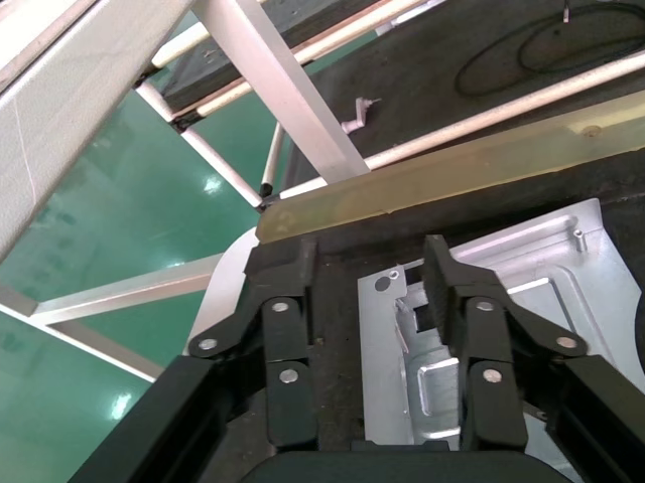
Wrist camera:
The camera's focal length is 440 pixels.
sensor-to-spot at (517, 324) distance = 4in.
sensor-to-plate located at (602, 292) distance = 7in.
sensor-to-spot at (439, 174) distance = 9in.
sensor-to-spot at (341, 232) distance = 10in.
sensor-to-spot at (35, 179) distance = 6in.
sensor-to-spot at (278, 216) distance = 12in.
